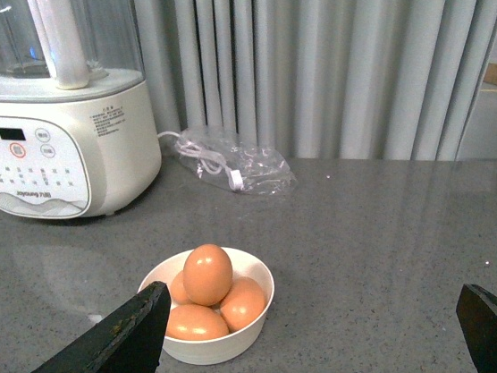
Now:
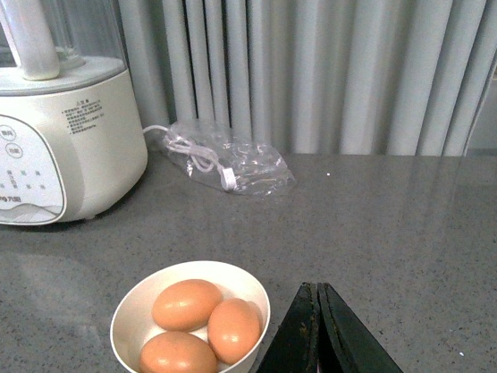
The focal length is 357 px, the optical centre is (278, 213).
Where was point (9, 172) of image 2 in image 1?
[42, 170]
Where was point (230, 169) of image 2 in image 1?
[237, 171]
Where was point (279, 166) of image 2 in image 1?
[282, 168]
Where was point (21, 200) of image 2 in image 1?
[51, 196]
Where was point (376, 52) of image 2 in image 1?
[372, 64]
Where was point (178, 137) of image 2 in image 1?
[189, 142]
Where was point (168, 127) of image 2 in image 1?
[180, 133]
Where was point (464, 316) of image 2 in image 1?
[448, 298]
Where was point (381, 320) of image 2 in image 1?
[373, 301]
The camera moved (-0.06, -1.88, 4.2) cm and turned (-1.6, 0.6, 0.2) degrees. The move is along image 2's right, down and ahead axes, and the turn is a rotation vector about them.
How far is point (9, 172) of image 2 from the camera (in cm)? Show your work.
In image 1: (42, 170)
Lens distortion: small
Corrected for the turn = (42, 170) rotated by (1.6, -0.6, -0.2) degrees = (36, 160)
Parallax in x = 36 − 9 = 27 px
Pixels from centre = 36 − 278 = -242 px
Depth = (focal length × move right − pixels from centre × move ahead) ÷ parallax = (357 × (-0.06) − (-242) × 4.2) ÷ 27 = (-21.42 − (-1016.4)) ÷ 27 = 994.98 ÷ 27 = 36.9 cm
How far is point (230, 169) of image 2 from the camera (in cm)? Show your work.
In image 1: (237, 171)
Lens distortion: small
Corrected for the turn = (237, 171) rotated by (1.6, -0.6, -0.2) degrees = (233, 161)
Parallax in y = 161 − 169 = -8 px, too small to triangulate
Estimated depth ≈ 52.5 cm
